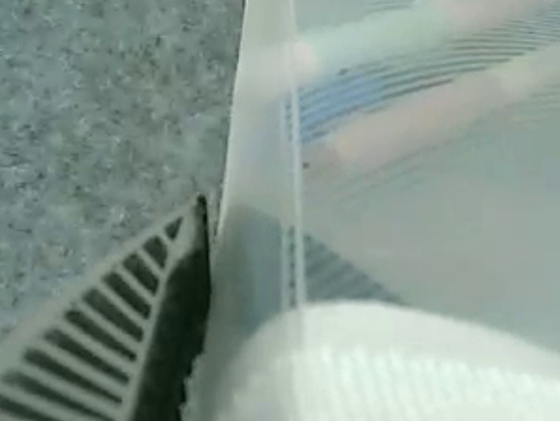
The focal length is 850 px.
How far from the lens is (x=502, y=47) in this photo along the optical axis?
0.269 meters

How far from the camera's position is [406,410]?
0.089 m

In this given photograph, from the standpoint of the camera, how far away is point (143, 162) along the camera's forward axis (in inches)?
10.38

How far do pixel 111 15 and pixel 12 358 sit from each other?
16.8 cm

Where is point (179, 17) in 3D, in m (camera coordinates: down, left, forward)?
(-0.058, 0.031, 0.255)

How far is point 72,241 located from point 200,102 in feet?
0.190

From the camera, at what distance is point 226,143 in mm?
269

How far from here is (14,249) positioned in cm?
26.1

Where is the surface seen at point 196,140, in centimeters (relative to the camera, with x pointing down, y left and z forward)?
(-2.2, 2.6, 26.6)

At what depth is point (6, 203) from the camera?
25.7 cm

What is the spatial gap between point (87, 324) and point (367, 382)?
3.6 cm

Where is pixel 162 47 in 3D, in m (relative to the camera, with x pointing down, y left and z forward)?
(-0.049, 0.036, 0.256)

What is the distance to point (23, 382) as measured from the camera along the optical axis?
0.319 ft

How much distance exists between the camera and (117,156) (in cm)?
26.1

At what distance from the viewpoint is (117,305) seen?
111mm

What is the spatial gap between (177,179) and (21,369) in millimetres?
171

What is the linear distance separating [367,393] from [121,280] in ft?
0.132
